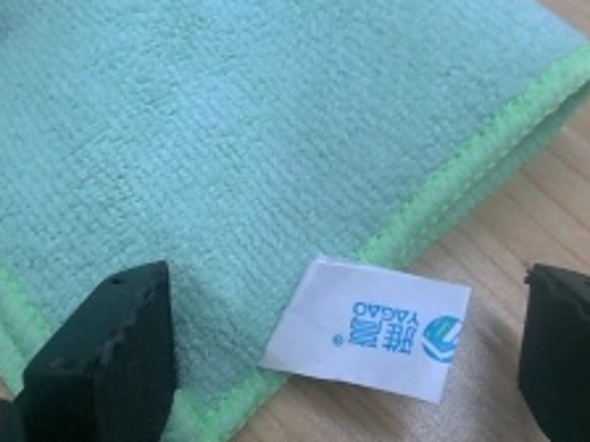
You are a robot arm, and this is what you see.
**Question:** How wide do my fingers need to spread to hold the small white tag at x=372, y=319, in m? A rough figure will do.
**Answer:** roughly 0.02m

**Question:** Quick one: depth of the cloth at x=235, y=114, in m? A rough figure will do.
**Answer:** Depth: 0.10m.

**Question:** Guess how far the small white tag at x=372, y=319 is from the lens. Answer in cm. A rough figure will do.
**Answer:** Approximately 9cm.

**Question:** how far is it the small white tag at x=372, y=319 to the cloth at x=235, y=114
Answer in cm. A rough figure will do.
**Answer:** I get 5cm.

